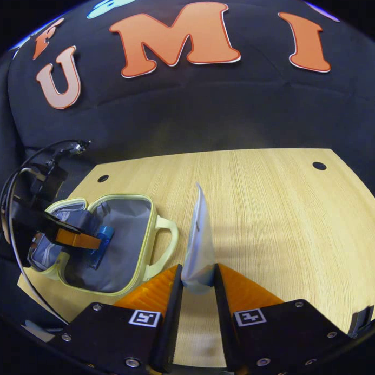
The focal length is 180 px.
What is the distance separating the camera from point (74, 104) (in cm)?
51.5

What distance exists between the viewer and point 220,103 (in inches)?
19.57

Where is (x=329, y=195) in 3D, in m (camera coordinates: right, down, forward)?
(0.410, 0.023, 0.383)

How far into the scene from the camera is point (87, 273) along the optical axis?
0.324 meters

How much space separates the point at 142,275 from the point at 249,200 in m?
0.335

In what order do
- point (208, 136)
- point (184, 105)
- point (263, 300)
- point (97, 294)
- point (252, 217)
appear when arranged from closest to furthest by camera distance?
point (263, 300) < point (97, 294) < point (252, 217) < point (184, 105) < point (208, 136)

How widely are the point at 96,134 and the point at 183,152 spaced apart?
386 mm

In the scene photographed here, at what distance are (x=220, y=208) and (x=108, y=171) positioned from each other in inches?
21.84

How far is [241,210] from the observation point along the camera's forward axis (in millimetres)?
423

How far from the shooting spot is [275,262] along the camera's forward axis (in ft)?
0.952

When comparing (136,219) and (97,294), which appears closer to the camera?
(97,294)

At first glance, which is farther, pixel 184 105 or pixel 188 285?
pixel 184 105

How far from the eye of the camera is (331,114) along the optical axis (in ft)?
1.398

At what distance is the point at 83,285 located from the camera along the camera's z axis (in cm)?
29.6

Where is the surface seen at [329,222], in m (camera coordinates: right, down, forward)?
(0.350, 0.095, 0.320)

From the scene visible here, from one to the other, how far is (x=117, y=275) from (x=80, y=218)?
0.642 ft

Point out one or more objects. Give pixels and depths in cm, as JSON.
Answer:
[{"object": "white tube", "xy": [198, 241], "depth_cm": 12.6}]

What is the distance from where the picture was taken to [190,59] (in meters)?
0.379
